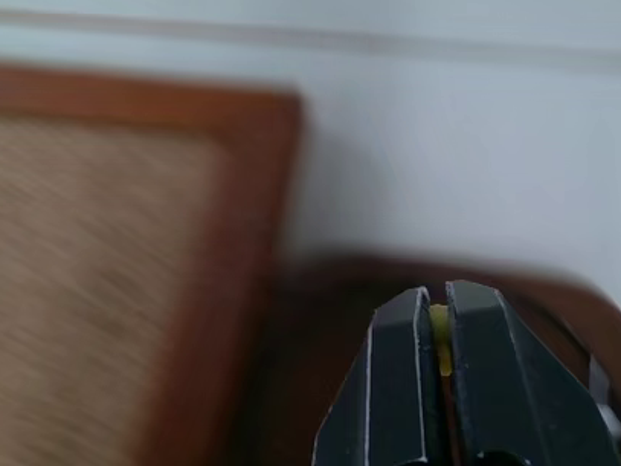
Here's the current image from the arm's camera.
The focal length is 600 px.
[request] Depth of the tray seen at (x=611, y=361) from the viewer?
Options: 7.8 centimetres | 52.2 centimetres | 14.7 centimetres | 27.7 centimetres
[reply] 14.7 centimetres
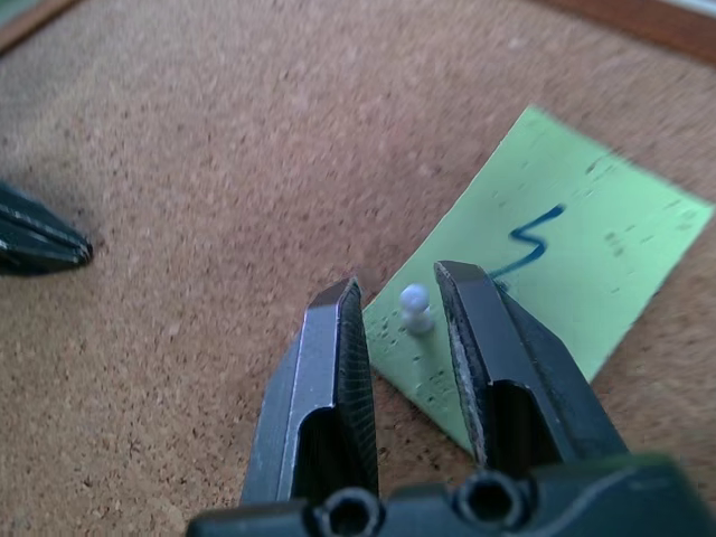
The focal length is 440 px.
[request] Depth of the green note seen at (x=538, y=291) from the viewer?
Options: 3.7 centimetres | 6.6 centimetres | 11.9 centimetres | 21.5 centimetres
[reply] 11.9 centimetres
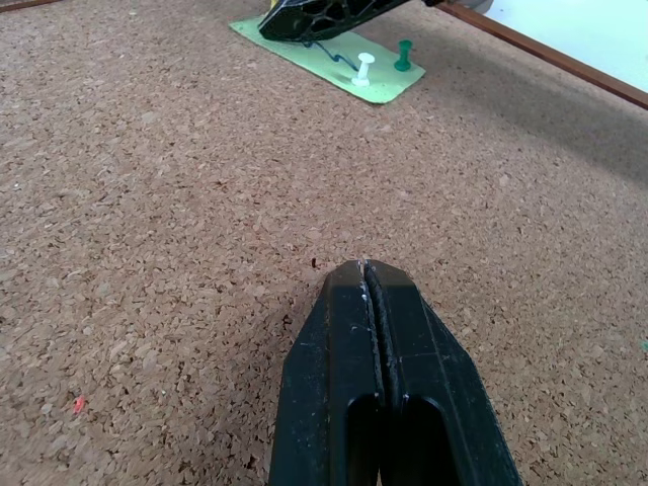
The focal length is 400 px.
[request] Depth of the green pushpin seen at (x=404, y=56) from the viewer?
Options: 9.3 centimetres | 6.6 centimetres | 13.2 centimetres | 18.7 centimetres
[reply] 18.7 centimetres
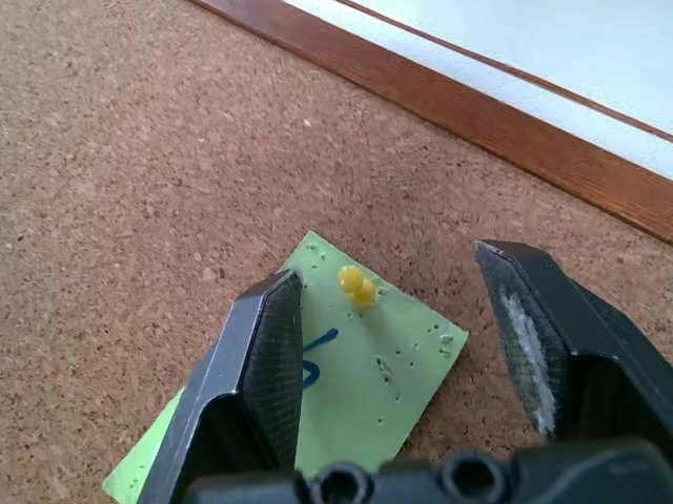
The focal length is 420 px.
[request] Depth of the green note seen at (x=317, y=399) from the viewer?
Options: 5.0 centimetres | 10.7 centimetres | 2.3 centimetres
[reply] 10.7 centimetres
